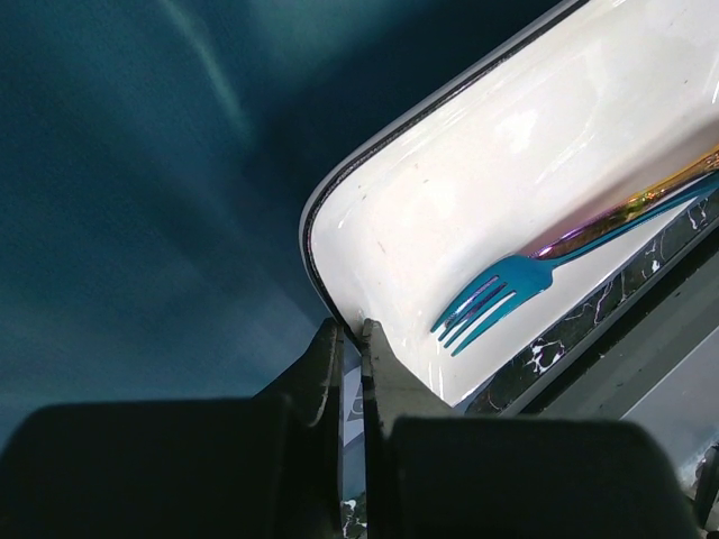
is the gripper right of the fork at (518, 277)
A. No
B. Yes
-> A.
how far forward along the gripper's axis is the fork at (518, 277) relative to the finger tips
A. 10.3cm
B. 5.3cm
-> B.
